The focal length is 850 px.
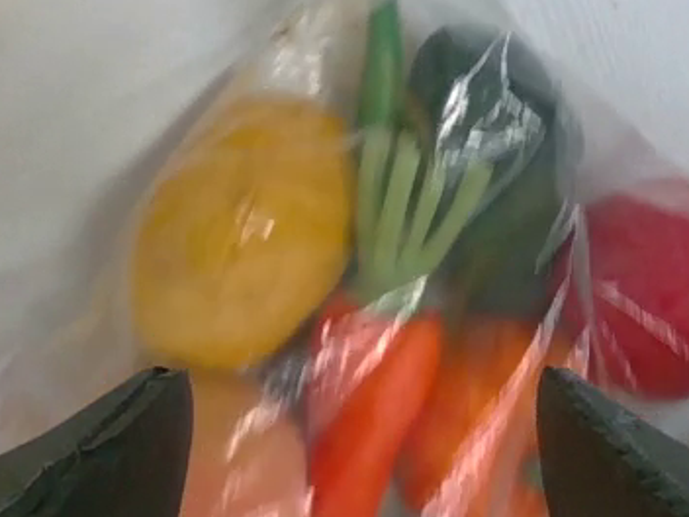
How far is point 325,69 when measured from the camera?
30.0 centimetres

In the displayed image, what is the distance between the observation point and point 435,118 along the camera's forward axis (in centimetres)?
25.6

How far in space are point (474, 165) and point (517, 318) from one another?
54mm

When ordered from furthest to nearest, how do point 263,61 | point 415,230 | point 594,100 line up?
point 594,100 → point 263,61 → point 415,230

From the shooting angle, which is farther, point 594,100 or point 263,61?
point 594,100

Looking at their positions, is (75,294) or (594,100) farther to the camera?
(594,100)

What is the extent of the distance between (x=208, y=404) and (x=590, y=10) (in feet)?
0.695

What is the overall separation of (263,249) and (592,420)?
0.458 ft

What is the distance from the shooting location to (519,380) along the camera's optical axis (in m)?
0.273

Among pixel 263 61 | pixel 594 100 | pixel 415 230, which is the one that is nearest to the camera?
pixel 415 230

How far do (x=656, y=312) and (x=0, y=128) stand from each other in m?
0.223

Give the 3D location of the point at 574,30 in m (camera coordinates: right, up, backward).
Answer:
(0.088, 0.088, -0.329)

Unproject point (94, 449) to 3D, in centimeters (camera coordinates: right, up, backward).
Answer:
(-3.0, -2.3, -10.2)

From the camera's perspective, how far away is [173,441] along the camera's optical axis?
0.135 meters

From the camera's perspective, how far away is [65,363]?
0.287m

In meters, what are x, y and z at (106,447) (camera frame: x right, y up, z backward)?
(-0.029, -0.023, -0.104)

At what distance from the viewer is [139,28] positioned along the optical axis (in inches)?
11.14

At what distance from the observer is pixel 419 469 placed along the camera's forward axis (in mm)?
270

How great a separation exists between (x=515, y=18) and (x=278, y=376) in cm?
16.6

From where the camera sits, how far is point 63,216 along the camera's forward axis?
0.282m

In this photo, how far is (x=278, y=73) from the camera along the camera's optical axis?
0.296 meters

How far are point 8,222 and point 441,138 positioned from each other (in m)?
0.141
